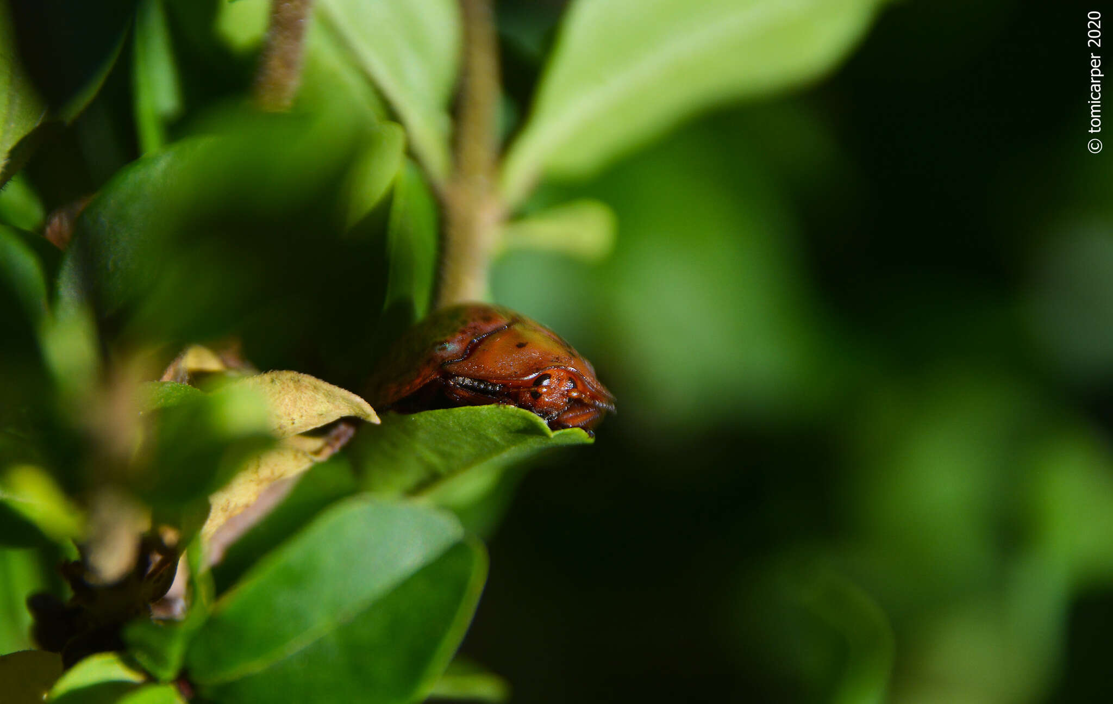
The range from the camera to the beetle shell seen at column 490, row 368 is 2.3 inches.
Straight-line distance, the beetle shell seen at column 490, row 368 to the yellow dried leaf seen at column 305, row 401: 0.4 inches.
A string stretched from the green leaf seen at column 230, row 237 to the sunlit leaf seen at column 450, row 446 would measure 0.5 inches.
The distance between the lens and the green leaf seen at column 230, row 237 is 2.0 inches.
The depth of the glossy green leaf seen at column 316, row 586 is 2.2 inches.
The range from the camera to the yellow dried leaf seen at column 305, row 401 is 2.1 inches.
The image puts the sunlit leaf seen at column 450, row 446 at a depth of 2.2 inches.
